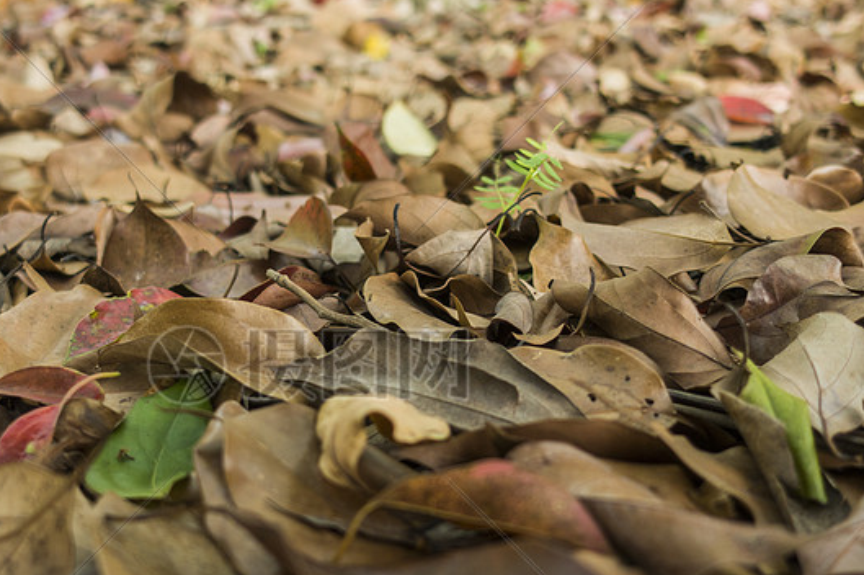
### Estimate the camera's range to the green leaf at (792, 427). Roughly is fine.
10 inches

